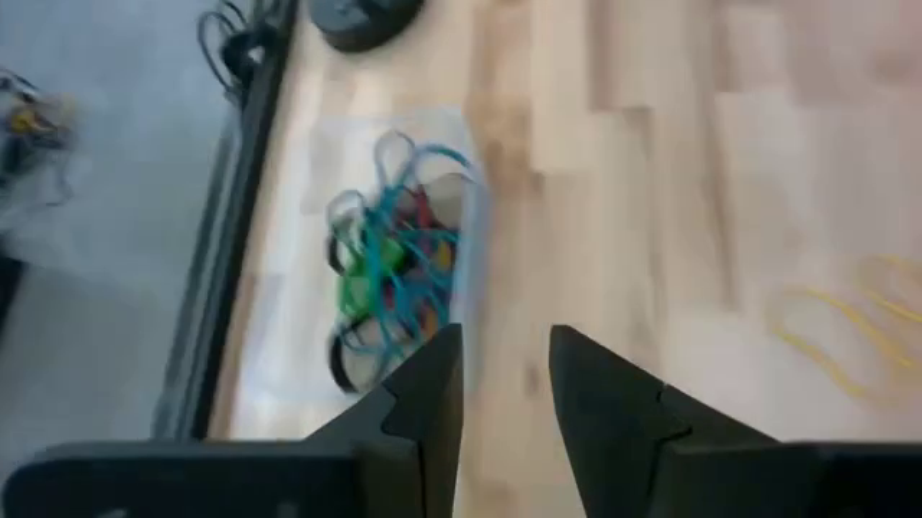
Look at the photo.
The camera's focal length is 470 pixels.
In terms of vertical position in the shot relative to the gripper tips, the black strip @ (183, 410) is further down.
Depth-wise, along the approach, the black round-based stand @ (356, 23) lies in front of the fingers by 0.40m.
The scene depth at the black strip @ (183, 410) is 0.39m.
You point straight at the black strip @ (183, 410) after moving 0.25m to the left and 0.19m down.
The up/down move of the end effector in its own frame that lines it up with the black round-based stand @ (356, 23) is 0.12m up.
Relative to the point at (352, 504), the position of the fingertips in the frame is higher.
